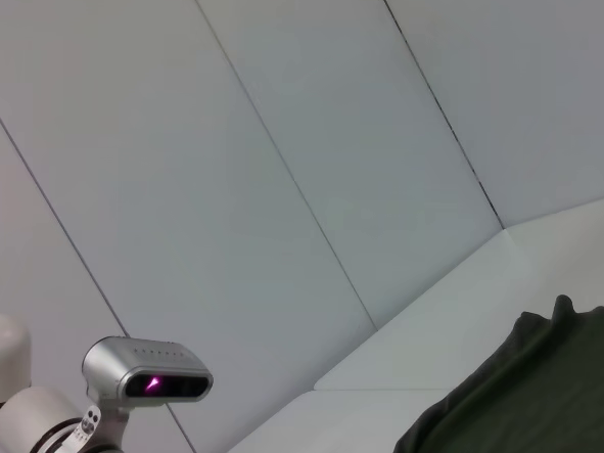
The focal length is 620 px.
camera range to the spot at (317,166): 44.1 inches
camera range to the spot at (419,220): 47.0 inches
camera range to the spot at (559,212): 45.2 inches
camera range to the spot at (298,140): 43.8 inches
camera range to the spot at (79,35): 37.8 inches
